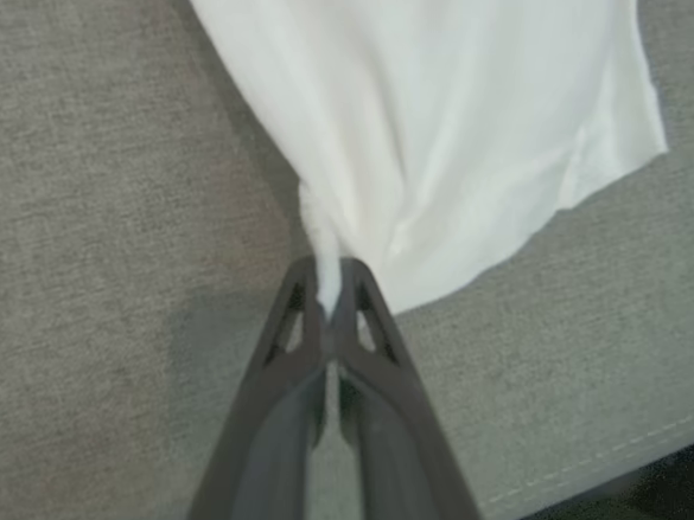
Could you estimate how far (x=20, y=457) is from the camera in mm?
130

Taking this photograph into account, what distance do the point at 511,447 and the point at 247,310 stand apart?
0.277 feet

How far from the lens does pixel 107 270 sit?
13.5cm

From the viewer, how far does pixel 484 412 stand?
0.16 m

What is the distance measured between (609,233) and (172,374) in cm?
13.2

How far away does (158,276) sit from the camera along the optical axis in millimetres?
139

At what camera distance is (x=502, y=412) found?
0.17 m

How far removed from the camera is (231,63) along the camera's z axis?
123mm

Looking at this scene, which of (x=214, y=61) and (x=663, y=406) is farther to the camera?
(x=663, y=406)

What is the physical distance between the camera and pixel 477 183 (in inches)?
5.48

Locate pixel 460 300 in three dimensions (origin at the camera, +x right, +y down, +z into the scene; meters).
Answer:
(0.032, 0.011, 0.163)

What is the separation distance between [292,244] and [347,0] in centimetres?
6.0

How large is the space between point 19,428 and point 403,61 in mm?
119

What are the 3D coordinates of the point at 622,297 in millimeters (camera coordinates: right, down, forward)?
(84, 12, 179)

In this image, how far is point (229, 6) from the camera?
124 mm

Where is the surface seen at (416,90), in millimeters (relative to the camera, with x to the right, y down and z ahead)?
(16, -38, 130)

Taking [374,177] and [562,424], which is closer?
[374,177]

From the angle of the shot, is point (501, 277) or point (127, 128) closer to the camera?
point (127, 128)

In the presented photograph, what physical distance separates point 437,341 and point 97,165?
0.10 meters

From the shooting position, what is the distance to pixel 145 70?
0.14 m

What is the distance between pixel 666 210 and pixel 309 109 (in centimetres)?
12.6
